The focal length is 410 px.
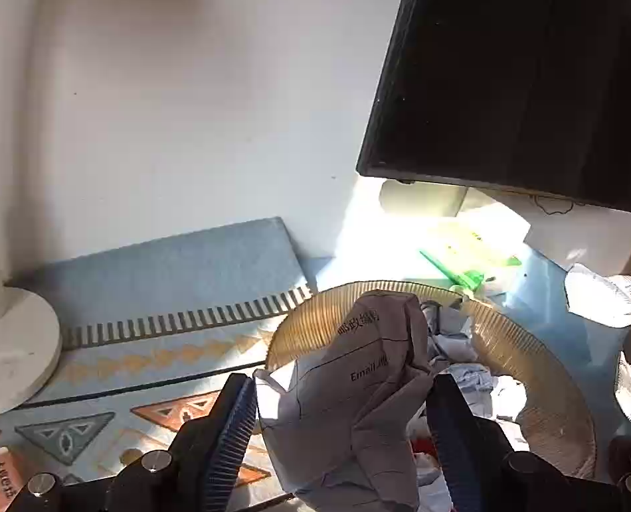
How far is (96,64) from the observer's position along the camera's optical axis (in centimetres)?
30.0

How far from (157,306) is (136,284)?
0.035 meters

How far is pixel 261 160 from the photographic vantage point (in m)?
0.441

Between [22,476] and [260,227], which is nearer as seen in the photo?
[22,476]

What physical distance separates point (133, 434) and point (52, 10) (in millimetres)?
358

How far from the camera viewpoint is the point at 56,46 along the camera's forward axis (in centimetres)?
27.2

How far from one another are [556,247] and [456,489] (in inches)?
40.50

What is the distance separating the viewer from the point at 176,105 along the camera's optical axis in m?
0.361

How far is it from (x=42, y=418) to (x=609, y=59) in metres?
0.853

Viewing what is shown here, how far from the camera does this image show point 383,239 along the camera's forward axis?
1.964 feet

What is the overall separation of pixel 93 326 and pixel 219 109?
0.803 feet

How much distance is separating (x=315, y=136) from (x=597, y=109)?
1.583ft

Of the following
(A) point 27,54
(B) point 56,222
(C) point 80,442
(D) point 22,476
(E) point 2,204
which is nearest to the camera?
(D) point 22,476

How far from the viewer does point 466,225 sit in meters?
0.615

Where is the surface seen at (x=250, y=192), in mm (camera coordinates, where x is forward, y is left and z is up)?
(454, 74, 72)

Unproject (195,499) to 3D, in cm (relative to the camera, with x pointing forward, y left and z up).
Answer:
(6.5, 2.3, -4.5)

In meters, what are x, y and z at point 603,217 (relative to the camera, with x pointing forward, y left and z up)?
(1.035, -0.887, 0.131)

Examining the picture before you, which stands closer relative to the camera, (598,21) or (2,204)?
(2,204)

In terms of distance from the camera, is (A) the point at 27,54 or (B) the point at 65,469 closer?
(B) the point at 65,469

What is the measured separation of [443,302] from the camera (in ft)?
1.240

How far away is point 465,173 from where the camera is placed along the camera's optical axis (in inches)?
17.59

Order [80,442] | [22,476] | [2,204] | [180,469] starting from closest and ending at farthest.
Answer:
1. [180,469]
2. [22,476]
3. [80,442]
4. [2,204]

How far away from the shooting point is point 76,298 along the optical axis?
36.2 cm
